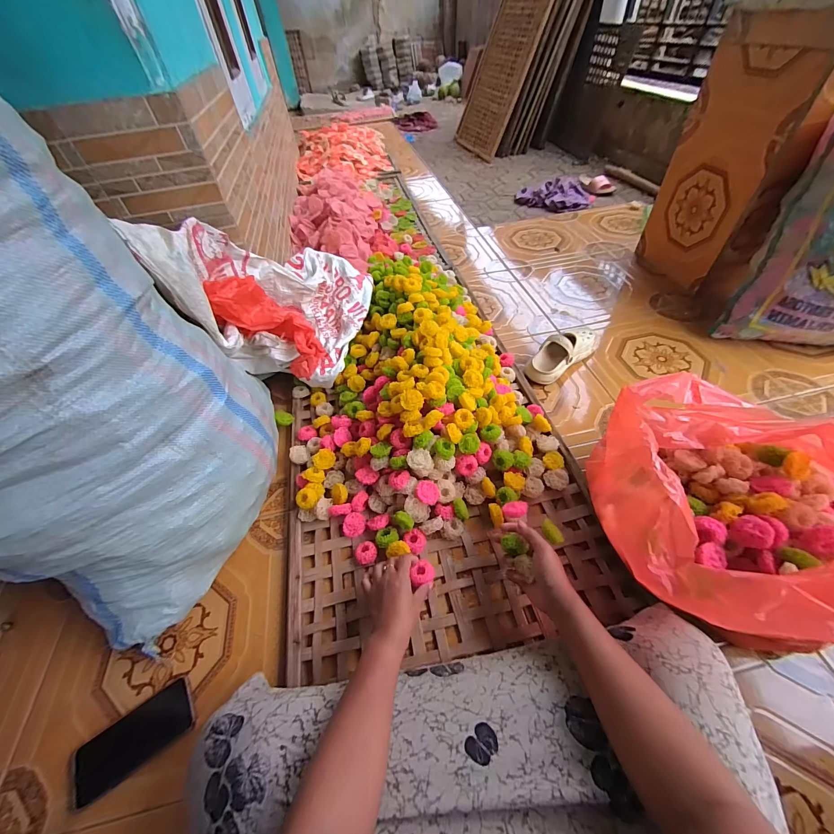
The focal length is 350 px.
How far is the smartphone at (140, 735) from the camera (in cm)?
51.0
